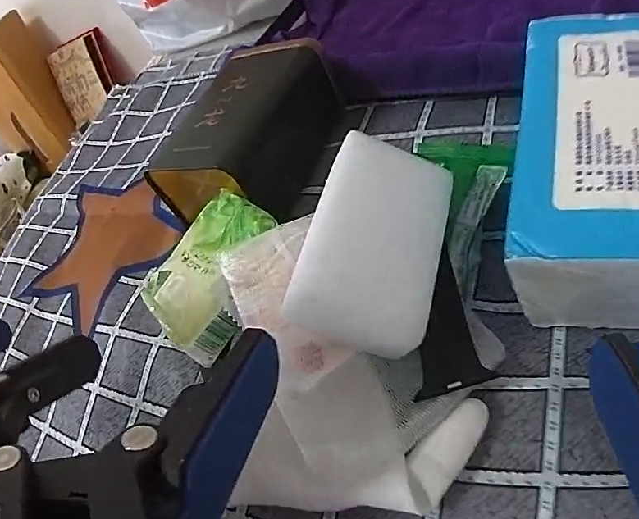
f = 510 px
Operator: Check which of the surface at <537, 356> and the surface at <78, 16> is farther from the camera.
Robot: The surface at <78, 16>
Operator: Assess if the surface at <533, 88> is at a larger distance from the camera than the surface at <630, 93>. Write 1 for yes and 0 for no.
Robot: 1
Operator: How far does the camera sit from the surface at <325, 443>?
Robot: Approximately 19 cm
Operator: how far away is the surface at <630, 93> from the surface at <533, 88>
Robot: Approximately 5 cm
Operator: What's the depth to the surface at <367, 153>?
Robot: Approximately 20 cm
